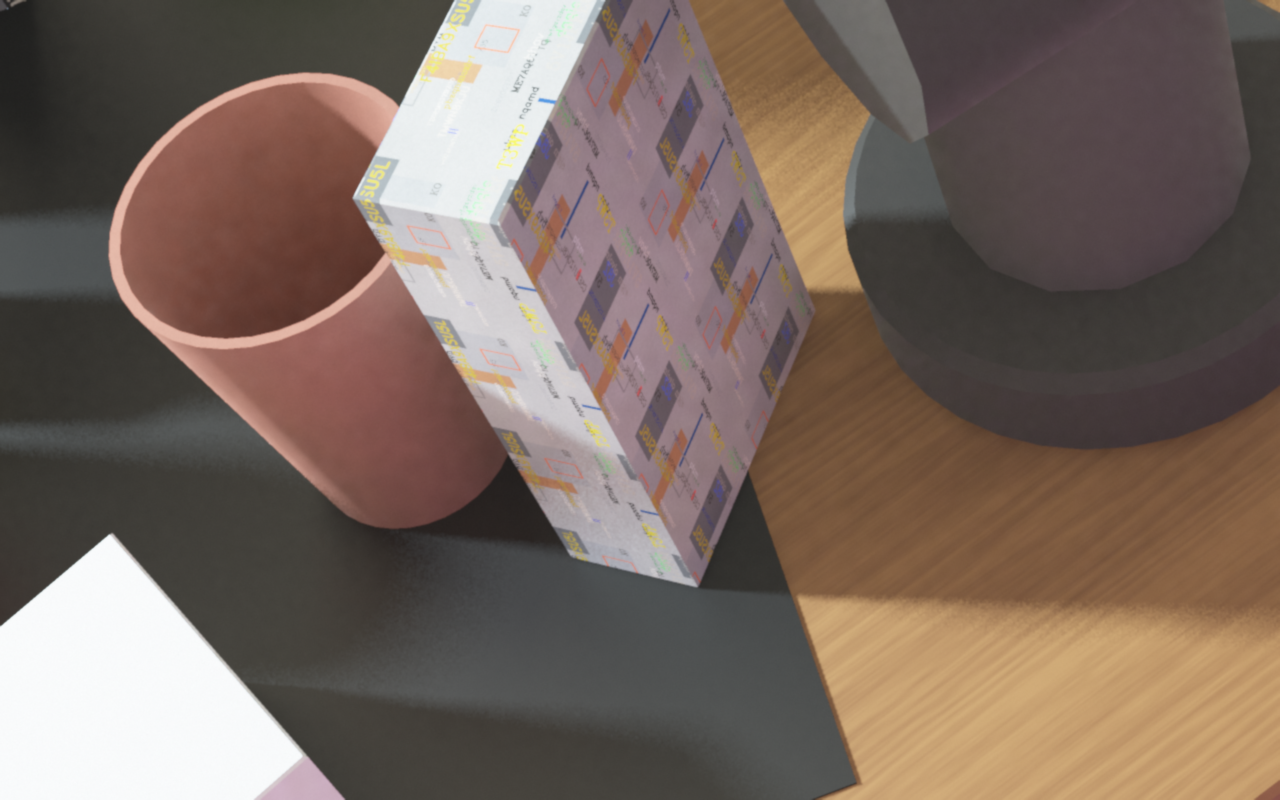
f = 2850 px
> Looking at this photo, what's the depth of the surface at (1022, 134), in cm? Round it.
69 centimeters
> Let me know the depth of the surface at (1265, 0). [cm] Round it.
82 centimeters
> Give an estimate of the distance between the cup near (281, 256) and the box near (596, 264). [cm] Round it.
15 centimeters
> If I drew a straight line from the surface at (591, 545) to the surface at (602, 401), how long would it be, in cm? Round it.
9 centimeters
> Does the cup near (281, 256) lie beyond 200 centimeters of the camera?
nope
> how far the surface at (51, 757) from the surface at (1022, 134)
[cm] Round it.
28 centimeters
